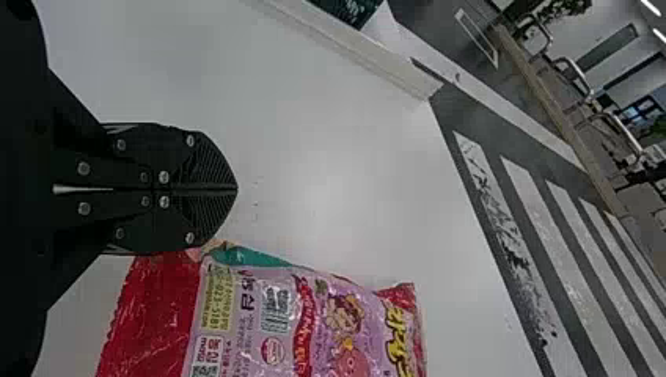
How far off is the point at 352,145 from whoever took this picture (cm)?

around 44.9 cm

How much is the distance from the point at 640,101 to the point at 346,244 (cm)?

around 1546.1 cm

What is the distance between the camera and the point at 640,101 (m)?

around 11.522 m

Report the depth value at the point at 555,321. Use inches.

around 86.3 in

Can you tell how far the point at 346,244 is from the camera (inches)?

around 13.7 in

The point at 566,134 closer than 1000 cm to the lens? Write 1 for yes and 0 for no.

1

